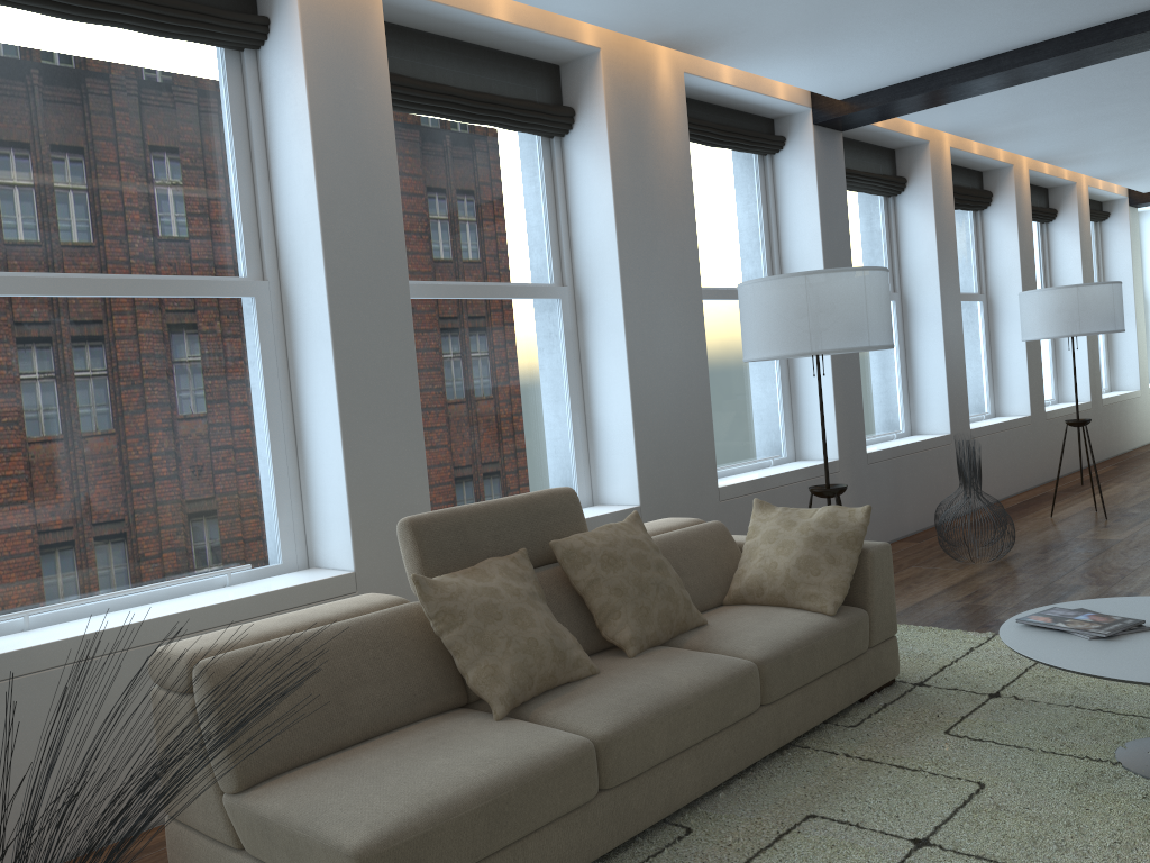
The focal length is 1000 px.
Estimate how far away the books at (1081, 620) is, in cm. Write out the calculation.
Edges: (1017, 618), (1144, 624)
Actual size ≈ 40.4 cm
Apparent size = √((1144 - 1017)² + (624 - 618)²) = 127 px
Distance from the camera = focal length · actual size / apparent size = 1000 · 40.4 / 127 = 318.1 cm
